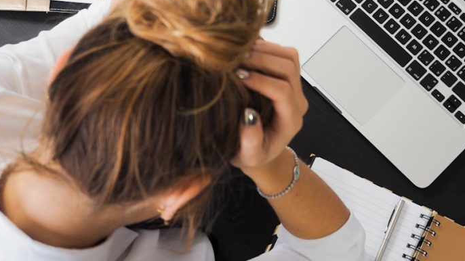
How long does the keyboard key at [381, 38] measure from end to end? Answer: 9.4 centimetres
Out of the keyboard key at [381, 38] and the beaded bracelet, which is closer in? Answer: the beaded bracelet
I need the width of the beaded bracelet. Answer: 5.4 centimetres
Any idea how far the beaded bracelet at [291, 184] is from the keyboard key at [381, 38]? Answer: 24.0 centimetres
